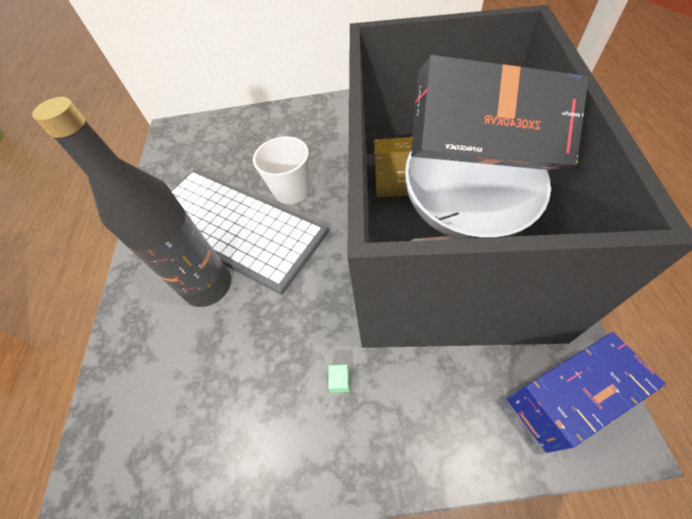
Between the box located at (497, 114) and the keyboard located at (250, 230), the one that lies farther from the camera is the keyboard.
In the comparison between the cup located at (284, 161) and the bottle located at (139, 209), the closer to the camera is the bottle.
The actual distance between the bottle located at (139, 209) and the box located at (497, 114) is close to 368 mm.
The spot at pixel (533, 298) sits 340 mm from the camera.
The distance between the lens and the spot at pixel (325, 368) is 457 mm.
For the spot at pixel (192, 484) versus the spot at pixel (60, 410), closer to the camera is the spot at pixel (192, 484).
